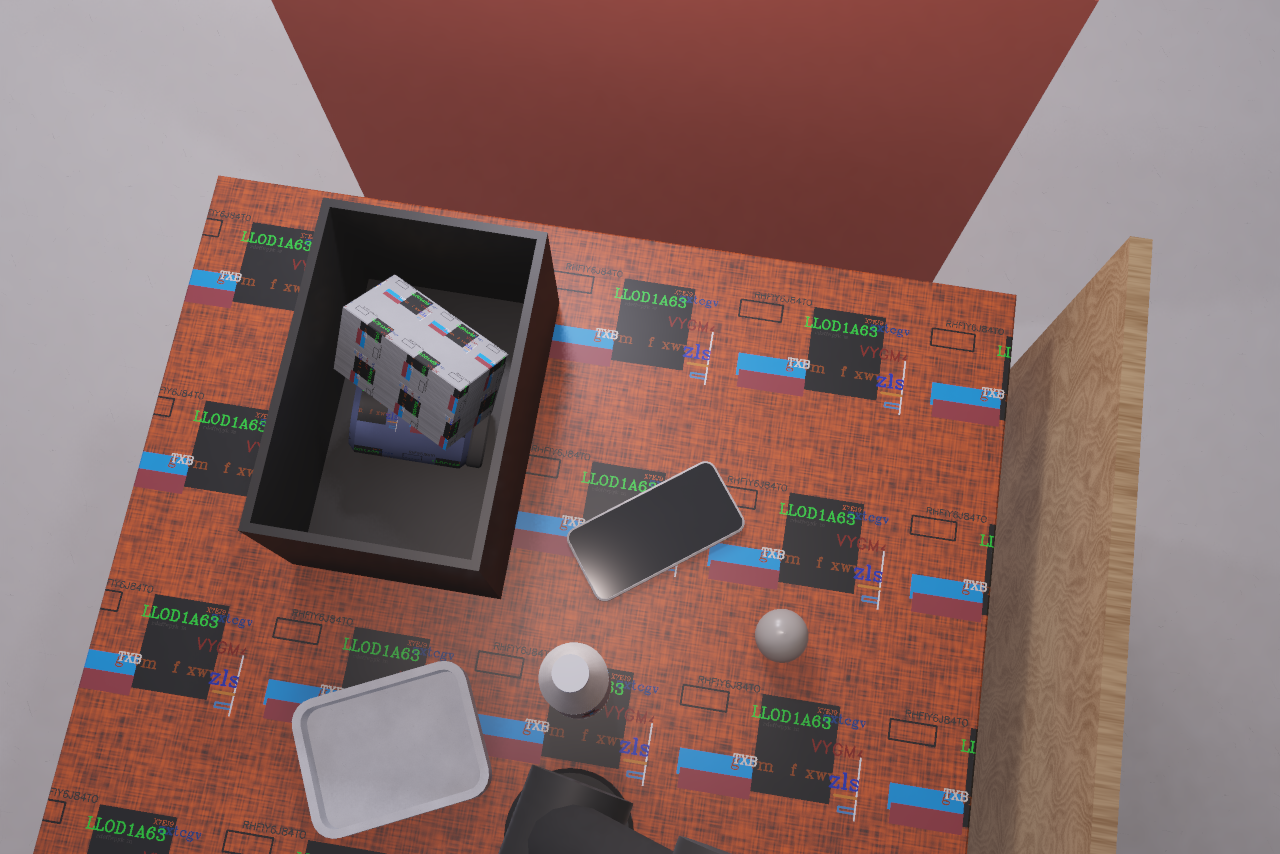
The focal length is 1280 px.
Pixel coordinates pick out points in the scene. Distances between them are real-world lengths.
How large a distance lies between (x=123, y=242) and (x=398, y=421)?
1.229 meters

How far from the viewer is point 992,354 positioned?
125.8 cm

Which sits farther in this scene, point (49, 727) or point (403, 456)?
point (49, 727)

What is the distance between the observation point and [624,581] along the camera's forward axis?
1.190 metres

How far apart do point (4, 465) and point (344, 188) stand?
706 millimetres

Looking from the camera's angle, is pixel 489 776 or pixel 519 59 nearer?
pixel 489 776

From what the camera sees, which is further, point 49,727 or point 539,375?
point 49,727

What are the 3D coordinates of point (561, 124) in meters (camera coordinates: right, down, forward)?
(-0.097, -0.373, 1.572)

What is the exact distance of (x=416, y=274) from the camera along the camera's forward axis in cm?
124.1

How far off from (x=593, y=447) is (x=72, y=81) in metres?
1.500

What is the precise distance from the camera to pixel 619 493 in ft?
4.005

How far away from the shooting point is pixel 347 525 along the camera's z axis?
1.209 m

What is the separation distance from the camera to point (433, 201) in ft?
6.096

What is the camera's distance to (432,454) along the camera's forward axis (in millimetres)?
1162

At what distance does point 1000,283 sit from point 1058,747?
45.47 inches

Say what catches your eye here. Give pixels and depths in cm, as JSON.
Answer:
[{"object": "bottle", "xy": [575, 680], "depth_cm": 101.7}, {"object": "ball", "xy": [781, 635], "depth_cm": 113.7}]

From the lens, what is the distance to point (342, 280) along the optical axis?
118.7cm

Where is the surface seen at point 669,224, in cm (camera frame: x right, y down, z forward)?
(4.2, -28.6, 180.3)
